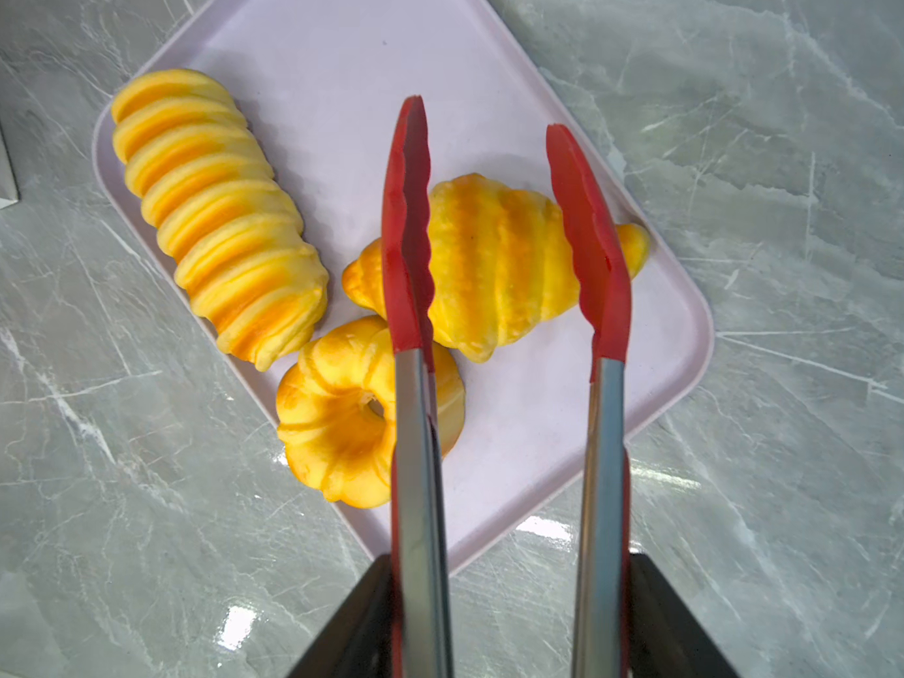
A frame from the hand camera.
If the right side of the image is trimmed away right up to the gripper, is the croissant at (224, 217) removed? Answer: no
Suppose a toy car drives from the croissant straight to the photo's left side. Does it have to cross the middle of the photo? Answer: no
